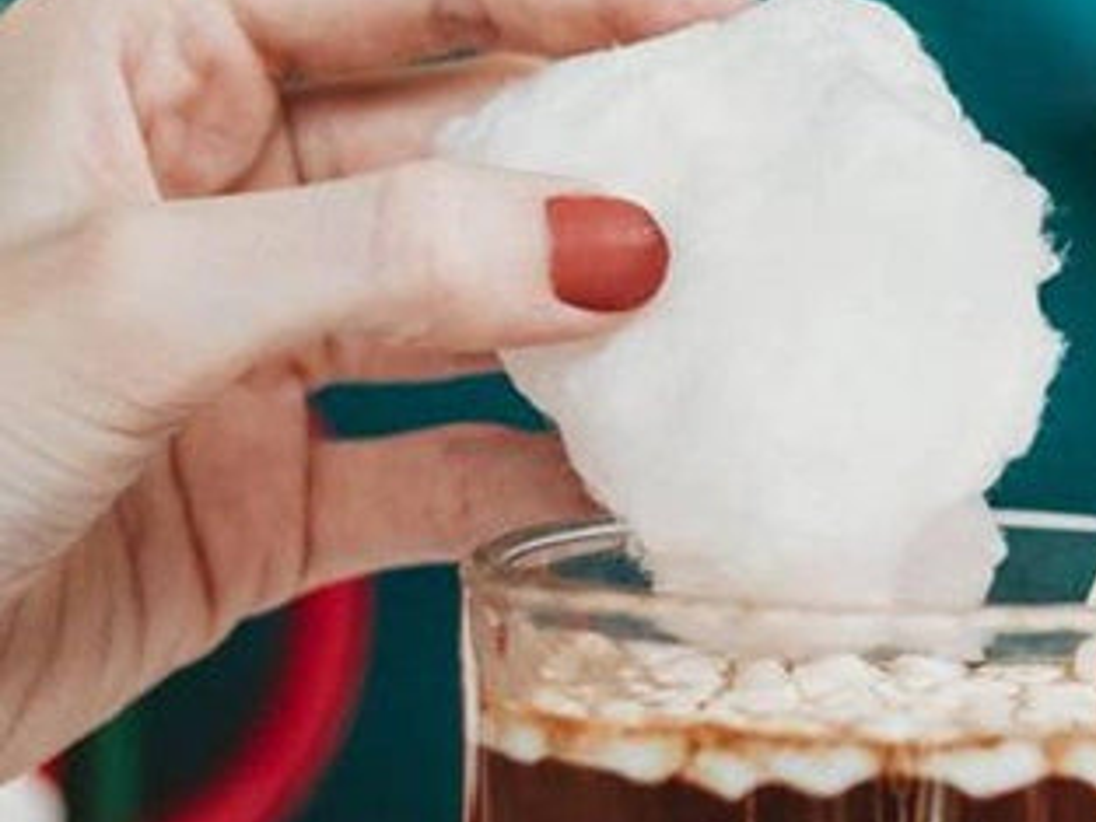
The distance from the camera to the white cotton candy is 472 mm.
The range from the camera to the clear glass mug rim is 474 mm.
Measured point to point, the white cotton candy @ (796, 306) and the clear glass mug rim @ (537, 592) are 37 mm apart.
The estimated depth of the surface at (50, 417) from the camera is 490 mm.
